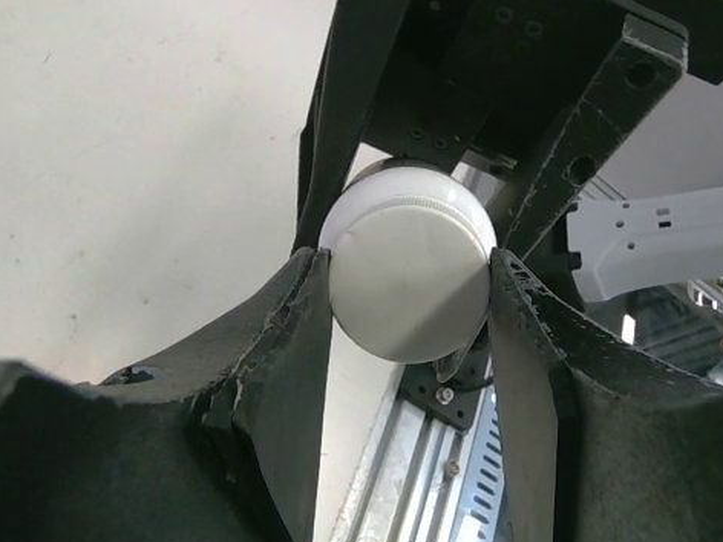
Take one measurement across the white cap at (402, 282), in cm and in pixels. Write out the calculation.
Physical size ≈ 4.9 cm
Edges: (392, 359), (418, 165)
Size in the image = √((418 − 392)² + (359 − 165)²) = 196 px
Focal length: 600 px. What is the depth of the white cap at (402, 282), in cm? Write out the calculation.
Depth = focal length × physical size ÷ size in the image = 600 × 4.9 ÷ 196 = 15.0 cm
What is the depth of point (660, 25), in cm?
16.6
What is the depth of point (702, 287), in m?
0.796
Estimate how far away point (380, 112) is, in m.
0.218
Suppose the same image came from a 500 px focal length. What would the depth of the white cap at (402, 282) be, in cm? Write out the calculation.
Depth = focal length × physical size ÷ size in the image = 500 × 4.9 ÷ 196 = 12.5 cm
